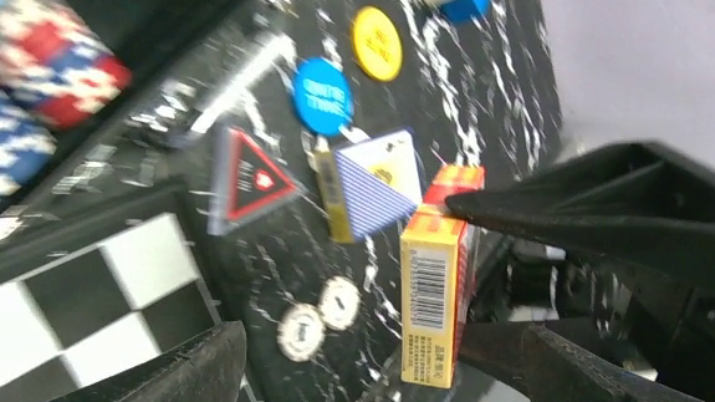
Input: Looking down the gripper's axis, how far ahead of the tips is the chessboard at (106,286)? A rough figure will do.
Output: Looks like 2 in.
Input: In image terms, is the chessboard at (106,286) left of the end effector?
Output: yes
